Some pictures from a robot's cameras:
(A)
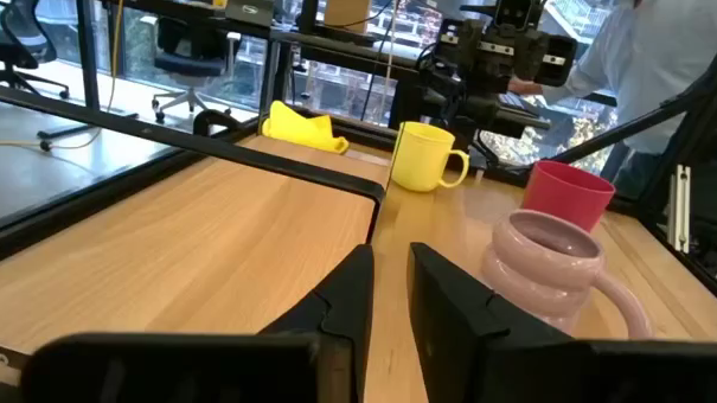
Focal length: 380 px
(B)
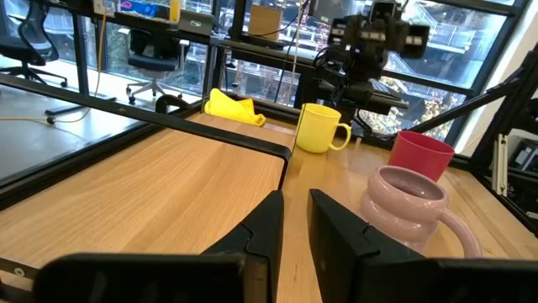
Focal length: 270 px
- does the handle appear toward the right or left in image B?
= right
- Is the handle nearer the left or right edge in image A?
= right
